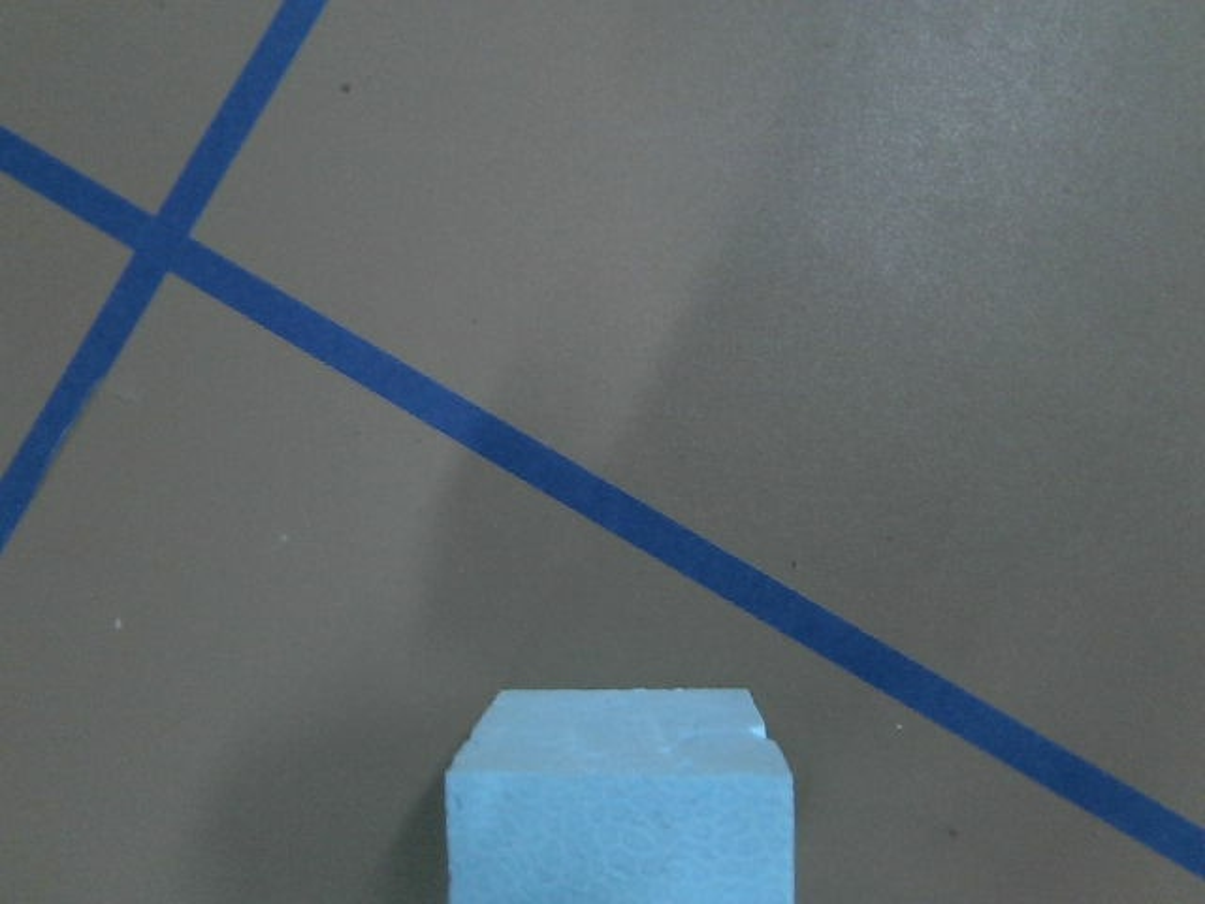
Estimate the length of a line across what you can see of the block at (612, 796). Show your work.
Real size ~ 5.7 cm
Edge pixels: (447, 796), (791, 796)
Size in pixels = 791 - 447 = 344 px
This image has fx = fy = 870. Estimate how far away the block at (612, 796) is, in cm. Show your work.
Depth = focal length * real size / size in pixels = 870 * 5.7 / 344 = 14.4 cm
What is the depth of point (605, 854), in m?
0.14
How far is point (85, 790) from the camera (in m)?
0.21
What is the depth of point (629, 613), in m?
0.20
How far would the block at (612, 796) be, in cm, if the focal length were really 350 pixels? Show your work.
Depth = focal length * real size / size in pixels = 350 * 5.7 / 344 = 5.8 cm
